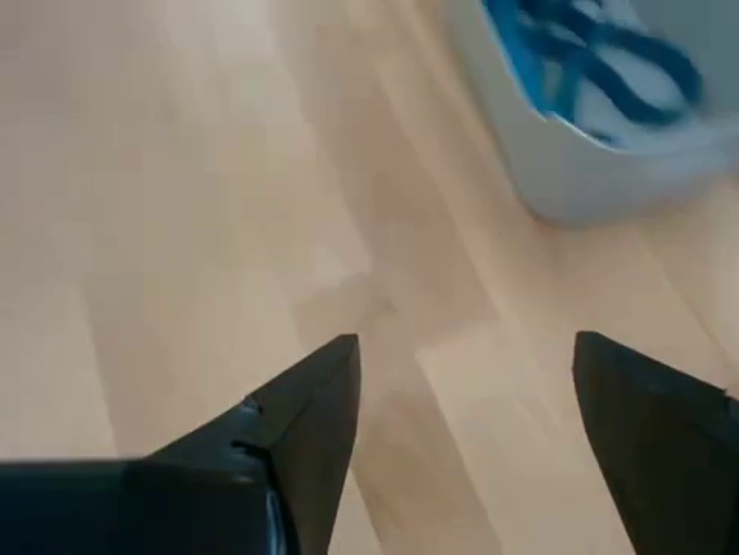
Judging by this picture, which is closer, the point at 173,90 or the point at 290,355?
the point at 290,355

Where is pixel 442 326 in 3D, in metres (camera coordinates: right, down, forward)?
(0.037, 0.024, 0.249)

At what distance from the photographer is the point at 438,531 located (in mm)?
215

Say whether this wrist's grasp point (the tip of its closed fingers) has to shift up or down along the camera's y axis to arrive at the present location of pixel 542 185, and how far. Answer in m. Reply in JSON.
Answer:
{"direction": "up", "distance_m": 0.064}

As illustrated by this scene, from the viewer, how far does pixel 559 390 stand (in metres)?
0.235

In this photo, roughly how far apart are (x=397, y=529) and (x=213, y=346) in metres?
0.121

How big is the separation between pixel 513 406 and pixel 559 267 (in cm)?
7.8

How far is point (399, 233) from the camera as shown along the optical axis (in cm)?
26.8

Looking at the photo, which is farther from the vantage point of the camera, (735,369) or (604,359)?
(735,369)

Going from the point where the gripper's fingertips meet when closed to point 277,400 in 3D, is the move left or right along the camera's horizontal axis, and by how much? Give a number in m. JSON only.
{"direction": "left", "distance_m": 0.034}

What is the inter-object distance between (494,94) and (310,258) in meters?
0.133

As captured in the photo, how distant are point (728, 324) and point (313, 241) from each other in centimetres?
22.1

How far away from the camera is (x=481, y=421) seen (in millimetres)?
231

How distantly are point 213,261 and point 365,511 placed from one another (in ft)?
0.469

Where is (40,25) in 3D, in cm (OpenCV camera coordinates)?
(-20.4, -15.7, 32.9)

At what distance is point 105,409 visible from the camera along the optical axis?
0.241 metres

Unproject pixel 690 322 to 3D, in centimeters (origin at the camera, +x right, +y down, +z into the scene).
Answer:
(16.5, 2.3, 24.4)

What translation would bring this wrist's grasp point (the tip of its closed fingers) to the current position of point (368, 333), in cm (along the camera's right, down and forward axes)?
(-2.0, 0.9, 14.1)

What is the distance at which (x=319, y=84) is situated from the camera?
306 millimetres

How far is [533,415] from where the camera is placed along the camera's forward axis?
23.1 centimetres

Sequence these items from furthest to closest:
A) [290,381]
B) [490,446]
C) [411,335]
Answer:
[411,335] → [490,446] → [290,381]

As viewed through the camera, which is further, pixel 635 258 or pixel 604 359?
pixel 635 258

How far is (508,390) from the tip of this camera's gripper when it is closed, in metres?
0.141

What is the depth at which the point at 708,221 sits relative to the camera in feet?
0.865

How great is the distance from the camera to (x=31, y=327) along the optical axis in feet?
0.842

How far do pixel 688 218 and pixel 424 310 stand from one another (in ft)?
0.522

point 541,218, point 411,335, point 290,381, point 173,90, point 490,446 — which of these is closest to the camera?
point 290,381
